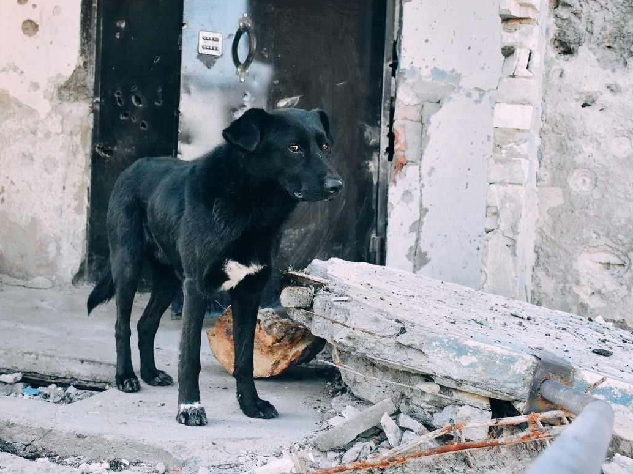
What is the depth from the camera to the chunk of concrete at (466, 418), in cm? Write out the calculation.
Opposite edges: (433, 414), (488, 431)
Physical size parallel to the image plane ≈ 18.5 cm
Size in pixels = sqrt((488 - 433)^2 + (431 - 414)^2) = 58 px
Focal length ≈ 760 px
Distance from the camera = focal length * physical size / size in pixels = 760 * 18.5 / 58 = 242.4 cm
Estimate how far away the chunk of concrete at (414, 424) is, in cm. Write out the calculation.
Opposite edges: (396, 417), (429, 431)
Physical size parallel to the image plane ≈ 12.1 cm
Size in pixels = sqrt((429 - 396)^2 + (431 - 417)^2) = 36 px
Distance from the camera = focal length * physical size / size in pixels = 760 * 12.1 / 36 = 255.4 cm
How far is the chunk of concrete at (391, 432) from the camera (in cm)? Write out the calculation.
Opposite edges: (384, 414), (399, 445)
Physical size parallel to the image plane ≈ 11.6 cm
Size in pixels = sqrt((399 - 384)^2 + (445 - 414)^2) = 34 px
Distance from the camera = focal length * physical size / size in pixels = 760 * 11.6 / 34 = 259.3 cm
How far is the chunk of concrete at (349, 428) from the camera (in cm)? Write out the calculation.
Opposite edges: (317, 448), (394, 405)
Physical size parallel to the image plane ≈ 29.8 cm
Size in pixels = sqrt((394 - 317)^2 + (448 - 405)^2) = 88 px
Distance from the camera = focal length * physical size / size in pixels = 760 * 29.8 / 88 = 257.4 cm
